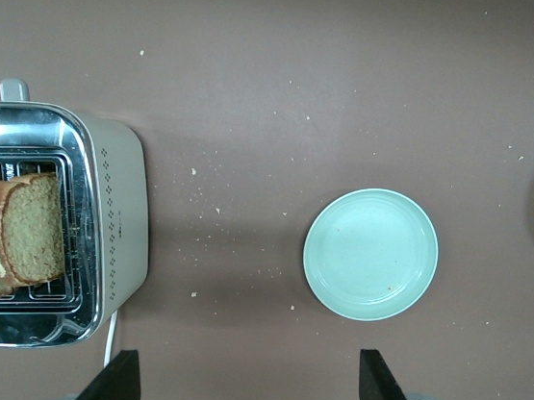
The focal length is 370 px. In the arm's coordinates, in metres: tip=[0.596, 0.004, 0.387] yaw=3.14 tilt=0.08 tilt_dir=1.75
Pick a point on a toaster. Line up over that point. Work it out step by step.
Toaster: pixel (15, 136)
Where the gripper would land: (263, 213)
Gap right in the image ≈ -0.228 m
Gap up in the image ≈ 0.111 m
Image right, in the arm's axes = (cos(yaw), sin(yaw)) = (cos(3.14), sin(3.14)) = (-1.000, 0.002)
Image up, in the arm's axes = (-sin(yaw), cos(yaw)) = (-0.002, -1.000)
Move = gap right × image right + gap up × image up = -0.228 × (-1.000, 0.002) + 0.111 × (-0.002, -1.000) = (0.228, -0.111) m
New position = tip + move = (0.596, 0.004) + (0.228, -0.111) = (0.824, -0.107) m
Distance to move = √(0.228² + (-0.111)²) = 0.254 m
Lined up before moving (within 0.02 m)? 0.254 ≥ 0.02, so no
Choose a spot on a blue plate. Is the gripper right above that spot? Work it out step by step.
Blue plate: pixel (370, 251)
Where the gripper would land: (263, 213)
Gap right in the image ≈ 0.159 m
Gap up in the image ≈ -0.061 m
Image right, in the arm's axes = (cos(yaw), sin(yaw)) = (cos(3.14), sin(3.14)) = (-1.000, 0.002)
Image up, in the arm's axes = (-sin(yaw), cos(yaw)) = (-0.002, -1.000)
Move = gap right × image right + gap up × image up = 0.159 × (-1.000, 0.002) + (-0.061) × (-0.002, -1.000) = (-0.159, 0.061) m
New position = tip + move = (0.596, 0.004) + (-0.159, 0.061) = (0.437, 0.065) m
Distance to move = √((-0.159)² + 0.061²) = 0.170 m
Lined up (within 0.02 m)? 0.170 ≥ 0.02, so no
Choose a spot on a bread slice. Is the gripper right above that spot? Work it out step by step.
Bread slice: pixel (22, 216)
Where the gripper would land: (263, 213)
Gap right in the image ≈ -0.217 m
Gap up in the image ≈ 0.038 m
Image right, in the arm's axes = (cos(yaw), sin(yaw)) = (cos(3.14), sin(3.14)) = (-1.000, 0.002)
Image up, in the arm's axes = (-sin(yaw), cos(yaw)) = (-0.002, -1.000)
Move = gap right × image right + gap up × image up = -0.217 × (-1.000, 0.002) + 0.038 × (-0.002, -1.000) = (0.217, -0.038) m
New position = tip + move = (0.596, 0.004) + (0.217, -0.038) = (0.813, -0.034) m
Distance to move = √(0.217² + (-0.038)²) = 0.220 m
Lined up (within 0.02 m)? 0.220 ≥ 0.02, so no
